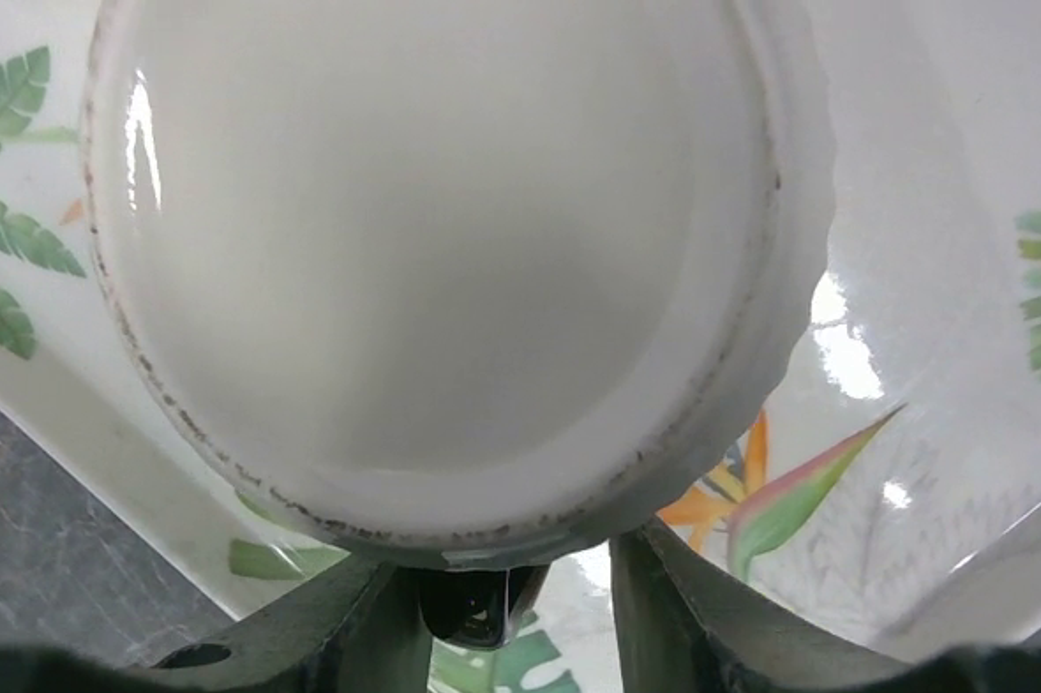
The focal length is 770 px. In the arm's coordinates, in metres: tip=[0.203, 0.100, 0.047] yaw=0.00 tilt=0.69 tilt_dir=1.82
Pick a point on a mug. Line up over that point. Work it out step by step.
Mug: at (456, 283)
Going straight down, the gripper lands at: (524, 511)
Error right in the picture ≈ 0.006 m (measured in the arm's xy plane; from this camera angle, the point appears left of the landing spot)
Error up in the picture ≈ 0.047 m
Picture right, in the arm's axes = (cos(yaw), sin(yaw)) = (cos(0.00), sin(0.00)) = (1.000, 0.000)
Picture up, in the arm's axes = (-sin(yaw), cos(yaw)) = (0.000, 1.000)
Move = error right × picture right + error up × picture up = 0.006 × (1.000, 0.000) + 0.047 × (0.000, 1.000) = (0.006, 0.047) m
Goal = tip + move = (0.203, 0.100) + (0.006, 0.047) = (0.209, 0.147) m
Distance to move = √(0.006² + 0.047²) = 0.047 m
Lined up before moving (within 0.02 m)? 0.047 ≥ 0.02, so no
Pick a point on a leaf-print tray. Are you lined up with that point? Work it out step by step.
Leaf-print tray: at (1027, 401)
Going straight down, the gripper lands at: (524, 511)
Error right in the picture ≈ 0.101 m
Error up in the picture ≈ 0.019 m
Picture right, in the arm's axes = (cos(yaw), sin(yaw)) = (cos(0.00), sin(0.00)) = (1.000, 0.000)
Picture up, in the arm's axes = (-sin(yaw), cos(yaw)) = (0.000, 1.000)
Move = error right × picture right + error up × picture up = 0.101 × (1.000, 0.000) + 0.019 × (0.000, 1.000) = (0.101, 0.019) m
Goal = tip + move = (0.203, 0.100) + (0.101, 0.019) = (0.304, 0.119) m
Distance to move = √(0.101² + 0.019²) = 0.103 m
Lined up (within 0.02 m)? 0.103 ≥ 0.02, so no
